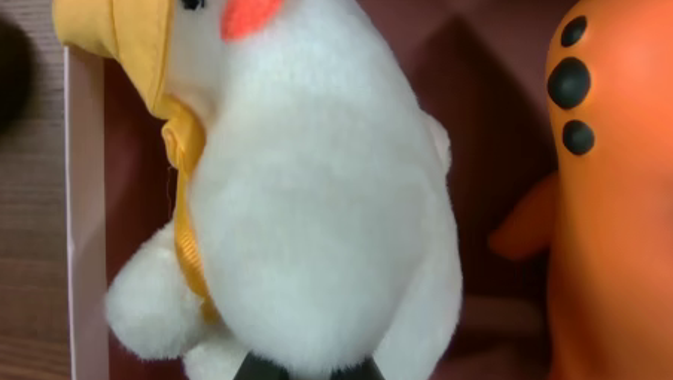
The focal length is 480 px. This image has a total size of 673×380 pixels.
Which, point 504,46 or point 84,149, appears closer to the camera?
point 84,149

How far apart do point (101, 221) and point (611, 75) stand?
135mm

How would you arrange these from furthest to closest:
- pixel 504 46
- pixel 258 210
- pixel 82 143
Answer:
pixel 504 46, pixel 82 143, pixel 258 210

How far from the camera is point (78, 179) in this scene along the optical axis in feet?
0.37

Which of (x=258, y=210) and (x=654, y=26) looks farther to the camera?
(x=654, y=26)

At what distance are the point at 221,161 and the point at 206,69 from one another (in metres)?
0.02

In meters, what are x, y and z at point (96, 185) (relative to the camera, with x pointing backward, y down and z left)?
(-0.116, -0.001, 0.059)

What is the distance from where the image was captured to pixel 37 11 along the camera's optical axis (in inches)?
8.13

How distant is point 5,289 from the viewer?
0.23 meters

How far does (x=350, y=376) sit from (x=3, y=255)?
222 millimetres

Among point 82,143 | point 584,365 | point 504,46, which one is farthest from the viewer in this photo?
point 504,46

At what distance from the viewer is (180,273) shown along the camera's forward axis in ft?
0.31

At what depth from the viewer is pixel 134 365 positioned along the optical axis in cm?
13.5

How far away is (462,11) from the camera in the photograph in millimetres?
180

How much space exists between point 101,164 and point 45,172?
0.410ft

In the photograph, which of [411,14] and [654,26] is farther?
[411,14]

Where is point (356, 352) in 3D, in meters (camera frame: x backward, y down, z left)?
(-0.077, 0.025, -0.003)

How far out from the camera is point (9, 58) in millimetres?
211

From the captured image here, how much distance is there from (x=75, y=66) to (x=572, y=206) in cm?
13.7

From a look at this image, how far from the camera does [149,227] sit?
13.8cm

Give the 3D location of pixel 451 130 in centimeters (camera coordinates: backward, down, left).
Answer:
(-18.6, -2.3, -4.4)

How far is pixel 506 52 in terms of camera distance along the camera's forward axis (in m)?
0.18
